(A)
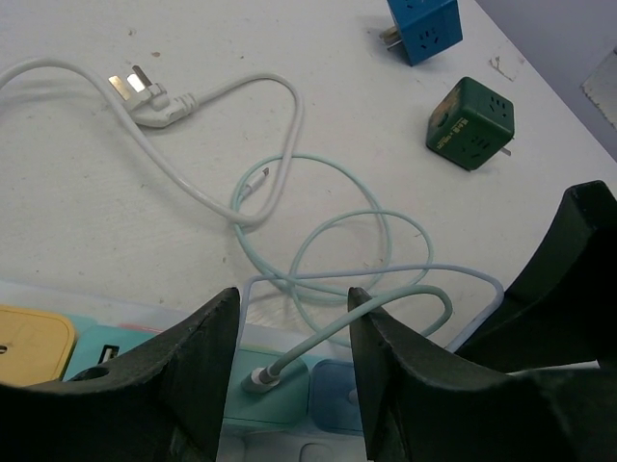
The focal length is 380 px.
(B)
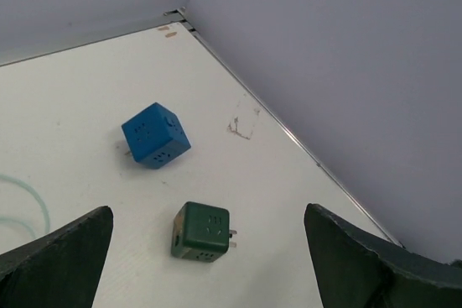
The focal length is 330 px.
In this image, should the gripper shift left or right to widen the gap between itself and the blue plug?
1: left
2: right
2
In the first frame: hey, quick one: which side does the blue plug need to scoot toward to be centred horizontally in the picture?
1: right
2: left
2
